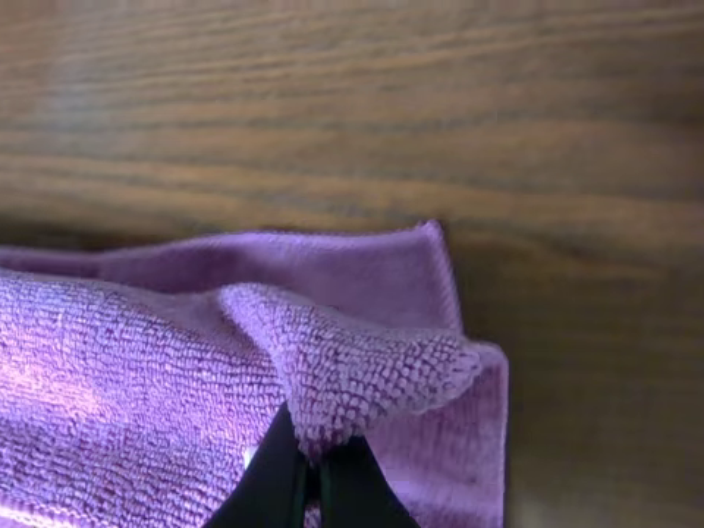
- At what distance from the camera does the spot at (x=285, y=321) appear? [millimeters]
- Somewhere near 114 millimeters.
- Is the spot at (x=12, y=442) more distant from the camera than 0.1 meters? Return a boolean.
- True
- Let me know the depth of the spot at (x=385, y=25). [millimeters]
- I'd say 180 millimeters.
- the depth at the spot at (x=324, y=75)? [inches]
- I'd say 7 inches.
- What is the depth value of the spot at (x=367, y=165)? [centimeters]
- I'd say 17 centimeters.
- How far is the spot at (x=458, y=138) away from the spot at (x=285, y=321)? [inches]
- It comes to 4 inches.
